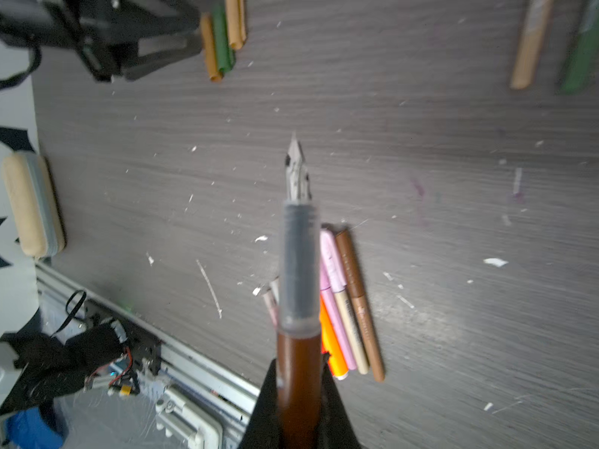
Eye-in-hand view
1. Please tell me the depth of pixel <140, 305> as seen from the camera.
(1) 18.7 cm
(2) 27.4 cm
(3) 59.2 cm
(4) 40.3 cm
(4)
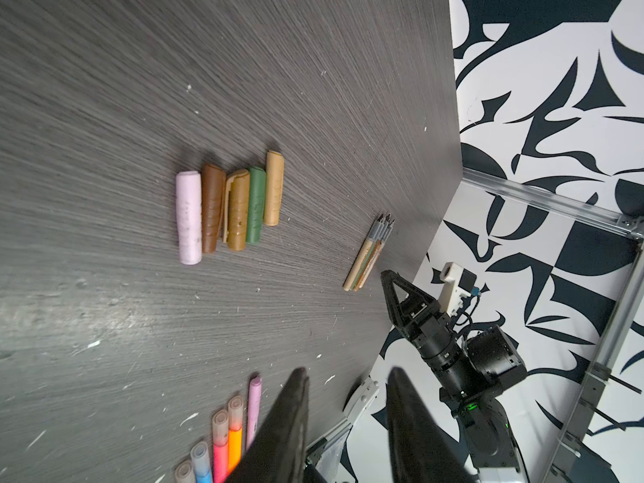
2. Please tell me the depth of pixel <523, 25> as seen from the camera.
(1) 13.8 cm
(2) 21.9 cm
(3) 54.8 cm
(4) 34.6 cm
(4)
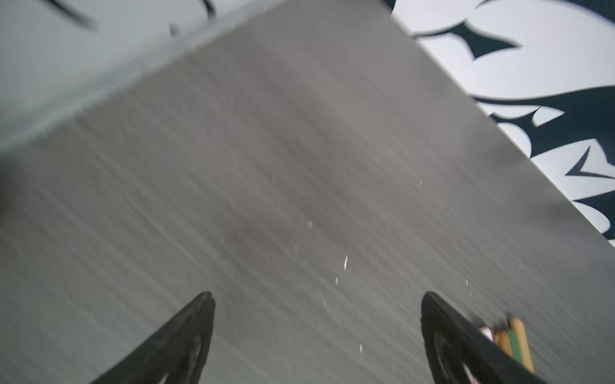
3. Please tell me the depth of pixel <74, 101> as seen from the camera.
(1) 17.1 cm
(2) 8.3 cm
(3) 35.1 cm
(1)
